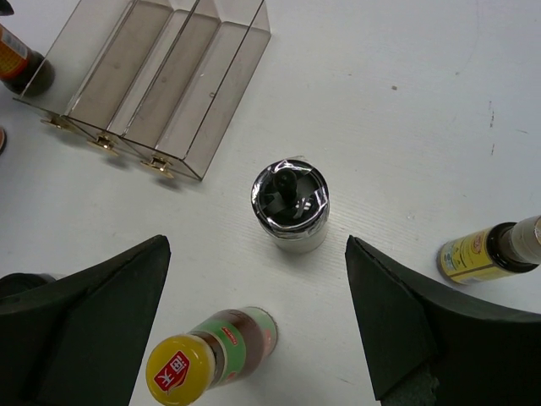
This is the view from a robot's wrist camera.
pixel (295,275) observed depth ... 0.352 meters
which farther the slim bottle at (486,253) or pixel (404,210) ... pixel (404,210)
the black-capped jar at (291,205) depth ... 0.255 meters
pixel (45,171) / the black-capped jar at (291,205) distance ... 0.368 meters
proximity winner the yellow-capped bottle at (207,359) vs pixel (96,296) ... pixel (96,296)
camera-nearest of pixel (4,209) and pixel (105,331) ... pixel (105,331)
